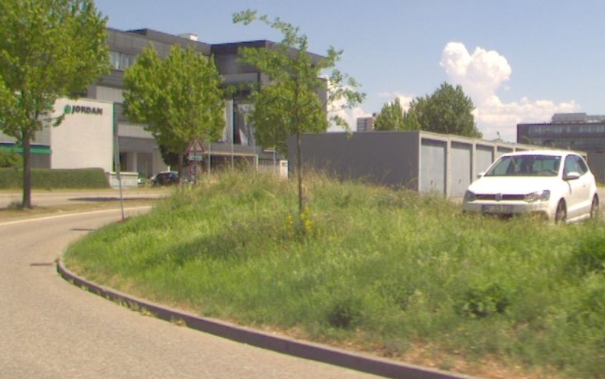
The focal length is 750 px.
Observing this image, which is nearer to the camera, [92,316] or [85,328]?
[85,328]

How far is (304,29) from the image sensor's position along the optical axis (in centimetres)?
1285

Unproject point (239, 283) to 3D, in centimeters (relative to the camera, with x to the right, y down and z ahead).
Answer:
(-79, 118, 1001)

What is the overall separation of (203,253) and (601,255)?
6.35 m

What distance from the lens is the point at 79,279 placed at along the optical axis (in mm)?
12964

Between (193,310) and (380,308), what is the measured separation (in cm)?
264

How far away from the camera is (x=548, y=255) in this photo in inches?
342

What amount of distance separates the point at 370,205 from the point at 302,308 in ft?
21.3

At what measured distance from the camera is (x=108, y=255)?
14.0 m

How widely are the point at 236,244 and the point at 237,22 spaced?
3.64 m

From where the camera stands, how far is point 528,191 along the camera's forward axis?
11.6 metres

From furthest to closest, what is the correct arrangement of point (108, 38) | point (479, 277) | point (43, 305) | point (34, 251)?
point (108, 38) → point (34, 251) → point (43, 305) → point (479, 277)

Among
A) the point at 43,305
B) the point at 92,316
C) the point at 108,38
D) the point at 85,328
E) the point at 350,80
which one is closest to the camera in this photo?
the point at 85,328

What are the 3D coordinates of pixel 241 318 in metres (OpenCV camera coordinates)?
(-0.64, 1.35, 8.35)

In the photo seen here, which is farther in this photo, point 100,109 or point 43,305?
point 100,109

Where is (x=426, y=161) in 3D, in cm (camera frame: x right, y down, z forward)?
(452, -98, 2684)

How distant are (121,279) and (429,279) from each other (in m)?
5.18

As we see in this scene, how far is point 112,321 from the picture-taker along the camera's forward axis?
9.24 meters

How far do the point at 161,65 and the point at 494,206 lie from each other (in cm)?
3634

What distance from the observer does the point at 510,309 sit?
703 cm

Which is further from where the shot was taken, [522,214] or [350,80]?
[350,80]

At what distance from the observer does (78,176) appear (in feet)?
185

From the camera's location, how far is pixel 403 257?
32.7 ft
